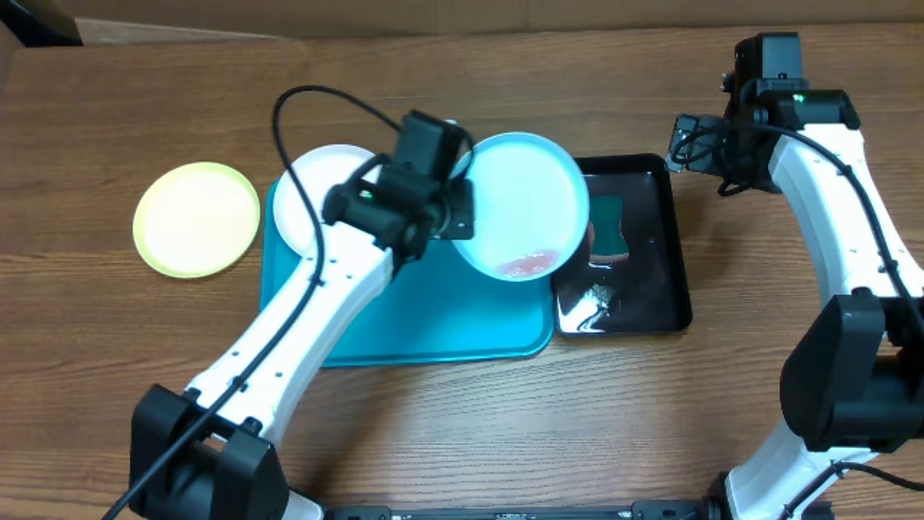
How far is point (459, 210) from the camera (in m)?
0.708
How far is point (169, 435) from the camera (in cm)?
41.1
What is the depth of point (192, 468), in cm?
45.5
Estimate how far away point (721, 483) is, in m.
0.700
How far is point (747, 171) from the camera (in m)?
0.718
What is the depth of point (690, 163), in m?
0.763
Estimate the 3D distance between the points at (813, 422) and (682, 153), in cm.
39.0
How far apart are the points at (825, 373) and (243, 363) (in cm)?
40.4
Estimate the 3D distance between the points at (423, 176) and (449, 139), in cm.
4.5
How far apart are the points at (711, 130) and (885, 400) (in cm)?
38.4
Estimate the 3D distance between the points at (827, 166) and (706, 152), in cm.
23.5
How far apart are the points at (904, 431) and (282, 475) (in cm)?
44.5
